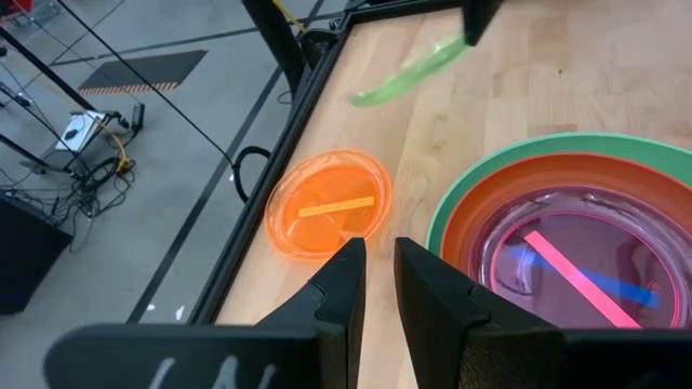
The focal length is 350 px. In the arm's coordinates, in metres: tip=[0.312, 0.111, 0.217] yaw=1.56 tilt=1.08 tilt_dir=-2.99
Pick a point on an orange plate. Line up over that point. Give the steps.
Orange plate: pixel (330, 199)
Going straight down, the gripper lands: below the picture
Error right in the picture ≈ -0.102 m
Error up in the picture ≈ 0.222 m
Picture right, in the arm's axes = (cos(yaw), sin(yaw)) = (cos(1.56), sin(1.56)) = (0.011, 1.000)
Picture up, in the arm's axes = (-sin(yaw), cos(yaw)) = (-1.000, 0.011)
Move = error right · picture right + error up · picture up = -0.102 · (0.011, 1.000) + 0.222 · (-1.000, 0.011) = (-0.223, -0.100) m
New position = tip + move = (0.312, 0.111) + (-0.223, -0.100) = (0.089, 0.011) m
Length of the move = √((-0.223)² + (-0.100)²) = 0.244 m
Lined up before moving (within 0.02 m)? 0.244 ≥ 0.02, so no
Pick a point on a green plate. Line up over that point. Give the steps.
Green plate: pixel (650, 152)
Going straight down, the gripper lands: below the picture
Error right in the picture ≈ 0.205 m
Error up in the picture ≈ 0.167 m
Picture right, in the arm's axes = (cos(yaw), sin(yaw)) = (cos(1.56), sin(1.56)) = (0.011, 1.000)
Picture up, in the arm's axes = (-sin(yaw), cos(yaw)) = (-1.000, 0.011)
Move = error right · picture right + error up · picture up = 0.205 · (0.011, 1.000) + 0.167 · (-1.000, 0.011) = (-0.165, 0.207) m
New position = tip + move = (0.312, 0.111) + (-0.165, 0.207) = (0.147, 0.318) m
Length of the move = √((-0.165)² + 0.207²) = 0.265 m
Lined up before moving (within 0.02 m)? 0.265 ≥ 0.02, so no
